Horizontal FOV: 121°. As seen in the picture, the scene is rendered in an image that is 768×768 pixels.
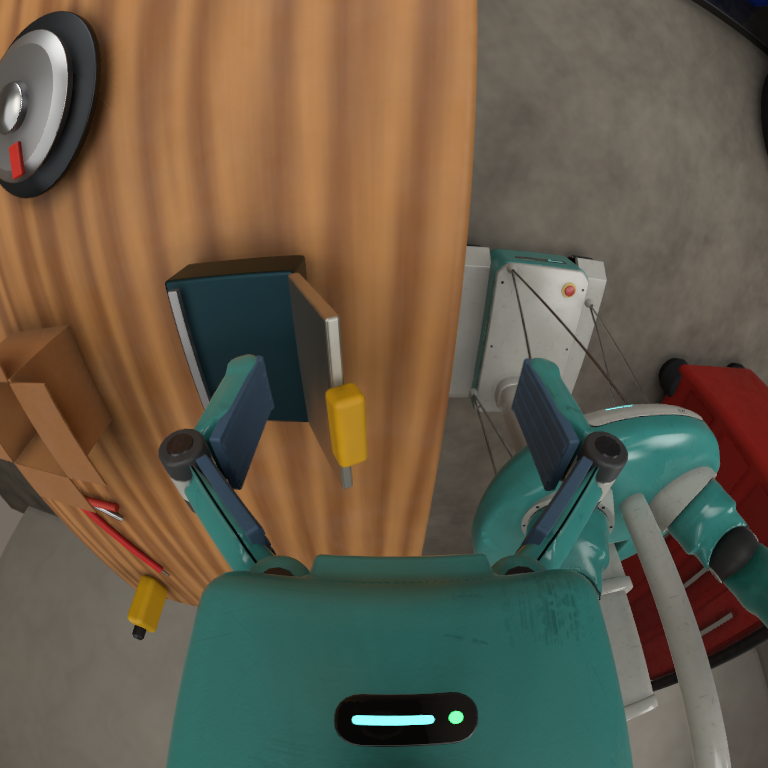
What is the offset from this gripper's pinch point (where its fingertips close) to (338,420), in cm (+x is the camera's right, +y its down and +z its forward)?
(-2.7, 1.9, 4.5)

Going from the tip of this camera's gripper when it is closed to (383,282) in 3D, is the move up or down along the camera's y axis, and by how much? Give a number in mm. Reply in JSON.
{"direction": "up", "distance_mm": 76}

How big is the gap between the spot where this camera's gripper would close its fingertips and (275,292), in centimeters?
13.1

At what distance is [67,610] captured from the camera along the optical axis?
1.771 m

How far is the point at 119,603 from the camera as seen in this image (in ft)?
6.464

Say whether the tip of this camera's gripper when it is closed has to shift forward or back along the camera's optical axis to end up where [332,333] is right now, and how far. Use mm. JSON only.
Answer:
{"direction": "forward", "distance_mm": 33}

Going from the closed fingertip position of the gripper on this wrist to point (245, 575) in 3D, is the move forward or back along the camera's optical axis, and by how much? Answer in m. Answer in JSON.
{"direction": "back", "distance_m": 0.084}

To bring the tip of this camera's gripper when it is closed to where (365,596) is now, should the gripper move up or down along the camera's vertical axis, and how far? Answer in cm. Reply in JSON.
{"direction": "down", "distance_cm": 3.4}

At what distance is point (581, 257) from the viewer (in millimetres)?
1014

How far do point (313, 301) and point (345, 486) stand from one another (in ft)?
0.413

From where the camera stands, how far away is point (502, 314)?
98.4 centimetres

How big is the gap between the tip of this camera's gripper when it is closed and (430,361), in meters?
0.179

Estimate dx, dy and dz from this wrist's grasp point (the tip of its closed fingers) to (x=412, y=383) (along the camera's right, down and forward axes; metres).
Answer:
(0.022, 0.001, 0.188)

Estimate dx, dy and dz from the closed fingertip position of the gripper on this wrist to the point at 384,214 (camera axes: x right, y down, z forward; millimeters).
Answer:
(-3, -118, 101)

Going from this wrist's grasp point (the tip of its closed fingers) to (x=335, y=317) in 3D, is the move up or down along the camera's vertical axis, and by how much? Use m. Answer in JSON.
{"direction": "up", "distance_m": 0.030}

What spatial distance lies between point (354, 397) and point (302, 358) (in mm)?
74

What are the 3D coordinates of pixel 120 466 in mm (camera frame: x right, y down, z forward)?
(-382, 120, 421)

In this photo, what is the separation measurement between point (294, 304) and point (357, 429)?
0.089 metres

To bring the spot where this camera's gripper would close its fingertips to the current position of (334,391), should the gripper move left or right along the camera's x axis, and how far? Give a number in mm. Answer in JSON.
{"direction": "left", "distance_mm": 29}

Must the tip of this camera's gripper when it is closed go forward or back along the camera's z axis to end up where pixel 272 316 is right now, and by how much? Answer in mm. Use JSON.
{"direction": "forward", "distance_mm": 100}
